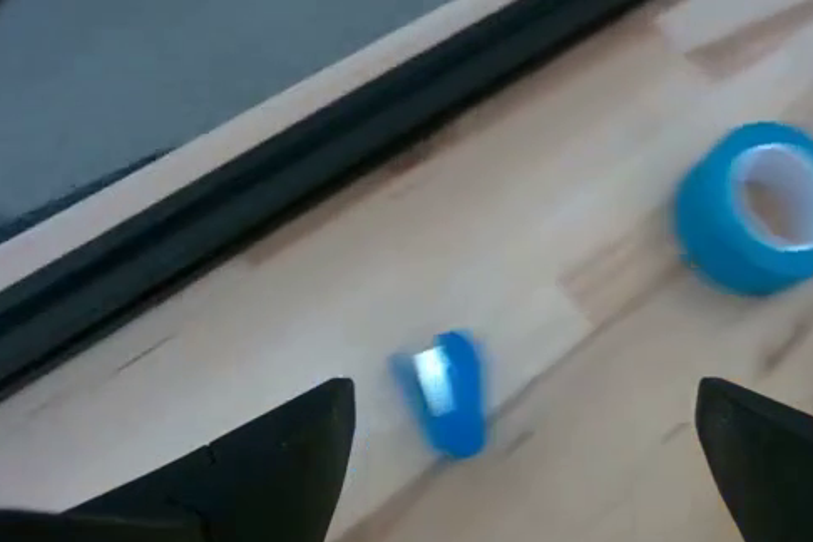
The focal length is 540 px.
In gripper-forward terms, how far away is the small blue stapler at (445, 393) from the tips? Tell me briefly.
Roughly 0.049 metres ahead of the tips.
I'm aiming for the small blue stapler at (445, 393): left or right from here? Tell me briefly.
From what I can see, left.
